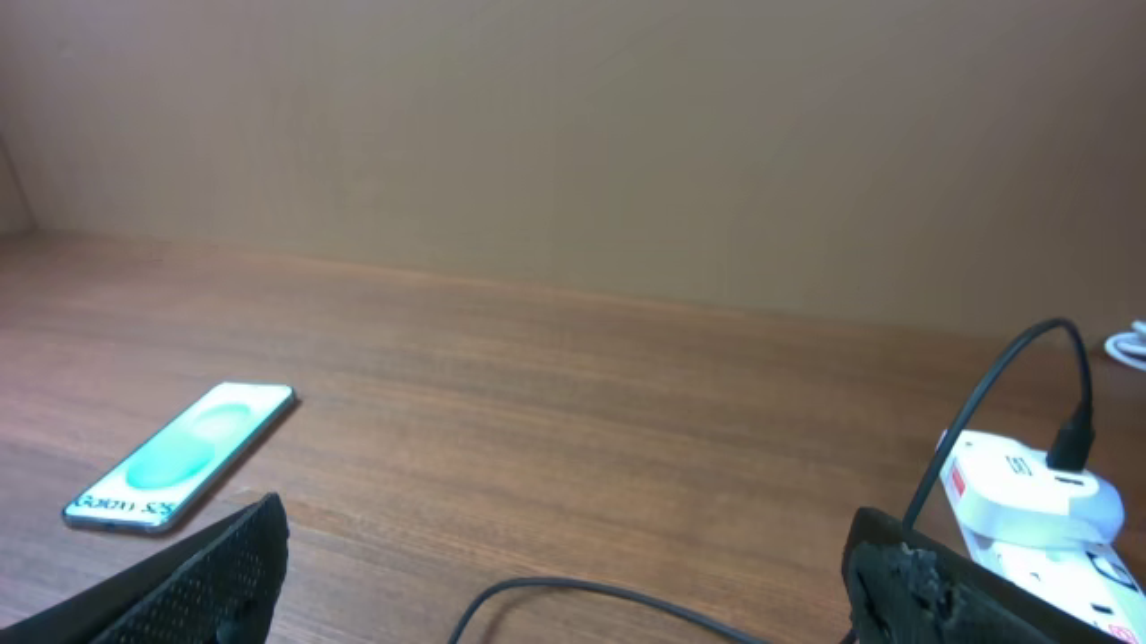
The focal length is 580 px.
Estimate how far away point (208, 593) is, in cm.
7.4
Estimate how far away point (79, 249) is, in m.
0.760
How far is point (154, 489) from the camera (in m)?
0.349
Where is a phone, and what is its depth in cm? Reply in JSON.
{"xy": [145, 492], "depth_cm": 34.5}
